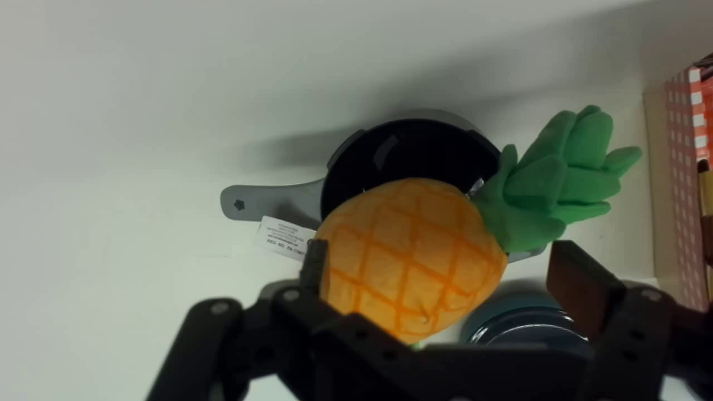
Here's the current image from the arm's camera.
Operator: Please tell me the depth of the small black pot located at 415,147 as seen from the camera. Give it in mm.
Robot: 223 millimetres from the camera.
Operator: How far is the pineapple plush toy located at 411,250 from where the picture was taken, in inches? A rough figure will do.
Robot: 7 inches.
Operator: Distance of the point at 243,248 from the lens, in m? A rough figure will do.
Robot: It's about 0.35 metres away.
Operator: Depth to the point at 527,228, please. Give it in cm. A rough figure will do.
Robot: About 19 centimetres from the camera.
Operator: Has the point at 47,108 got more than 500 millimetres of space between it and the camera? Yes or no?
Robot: No
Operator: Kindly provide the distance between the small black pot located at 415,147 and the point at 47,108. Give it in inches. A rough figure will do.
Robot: About 12 inches, straight-line.
